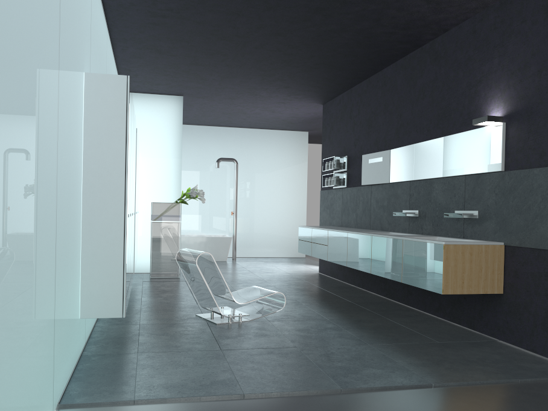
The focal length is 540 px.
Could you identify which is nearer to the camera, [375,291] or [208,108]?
[375,291]

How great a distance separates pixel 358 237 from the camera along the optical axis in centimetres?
795

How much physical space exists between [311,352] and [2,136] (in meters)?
3.75

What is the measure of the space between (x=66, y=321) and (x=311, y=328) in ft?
10.1

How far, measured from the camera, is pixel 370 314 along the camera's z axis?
23.6 ft

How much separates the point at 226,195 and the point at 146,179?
4.44m

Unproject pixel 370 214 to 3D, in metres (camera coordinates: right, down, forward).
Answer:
(1.68, 0.16, 9.32)

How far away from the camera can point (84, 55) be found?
485cm

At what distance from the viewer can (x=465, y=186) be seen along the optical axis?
6581 millimetres

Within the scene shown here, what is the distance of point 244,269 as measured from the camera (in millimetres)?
12423

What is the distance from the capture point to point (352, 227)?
10.1 metres

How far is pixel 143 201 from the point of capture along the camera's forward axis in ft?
36.8

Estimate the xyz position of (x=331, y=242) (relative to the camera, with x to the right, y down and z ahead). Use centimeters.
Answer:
(97, 64, 912)

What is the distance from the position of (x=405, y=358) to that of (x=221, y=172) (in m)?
11.0

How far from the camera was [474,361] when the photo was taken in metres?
5.02

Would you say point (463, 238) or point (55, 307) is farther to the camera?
point (463, 238)

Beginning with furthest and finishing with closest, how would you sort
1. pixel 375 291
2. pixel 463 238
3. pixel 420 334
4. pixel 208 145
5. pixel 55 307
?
pixel 208 145 → pixel 375 291 → pixel 463 238 → pixel 420 334 → pixel 55 307

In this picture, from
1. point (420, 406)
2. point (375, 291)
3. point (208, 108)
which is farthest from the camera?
point (208, 108)

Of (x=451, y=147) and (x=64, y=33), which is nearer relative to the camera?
(x=64, y=33)

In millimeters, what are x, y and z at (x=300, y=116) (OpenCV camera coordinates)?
(681, -2251, 13658)

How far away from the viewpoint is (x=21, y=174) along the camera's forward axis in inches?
98.7

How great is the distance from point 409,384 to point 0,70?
3.63 m

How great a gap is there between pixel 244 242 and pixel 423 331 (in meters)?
9.69
